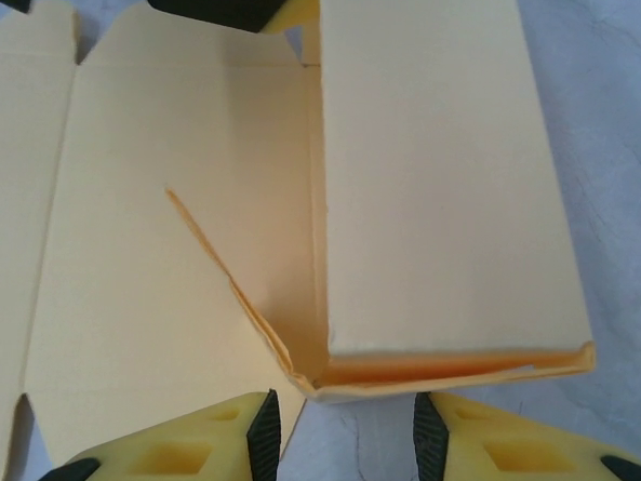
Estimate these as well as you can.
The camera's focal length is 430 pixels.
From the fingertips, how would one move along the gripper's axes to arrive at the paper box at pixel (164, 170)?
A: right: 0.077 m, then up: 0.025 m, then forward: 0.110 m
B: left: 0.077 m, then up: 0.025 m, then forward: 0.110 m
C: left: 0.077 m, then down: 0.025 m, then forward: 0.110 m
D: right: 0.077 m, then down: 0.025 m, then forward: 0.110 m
B
